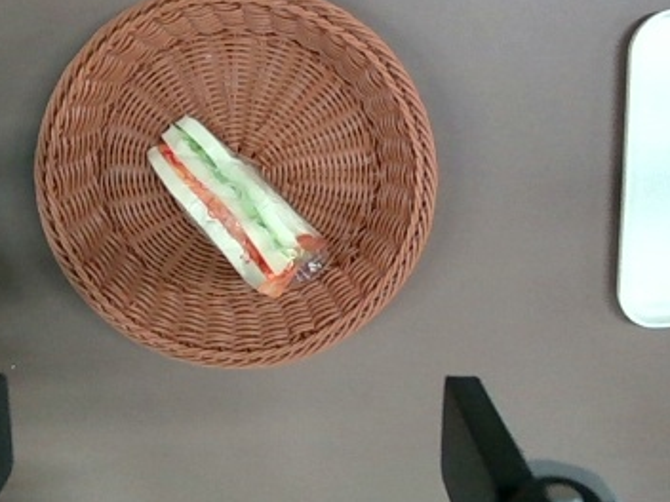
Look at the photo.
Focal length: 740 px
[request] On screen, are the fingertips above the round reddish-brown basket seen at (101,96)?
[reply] No.
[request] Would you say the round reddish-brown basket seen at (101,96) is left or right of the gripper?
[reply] Left.
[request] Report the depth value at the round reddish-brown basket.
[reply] 21.7 inches.
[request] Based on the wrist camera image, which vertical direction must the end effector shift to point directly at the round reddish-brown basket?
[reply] Up.
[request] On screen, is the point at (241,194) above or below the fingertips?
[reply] Above.
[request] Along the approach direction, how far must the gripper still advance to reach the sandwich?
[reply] 13.3 inches.
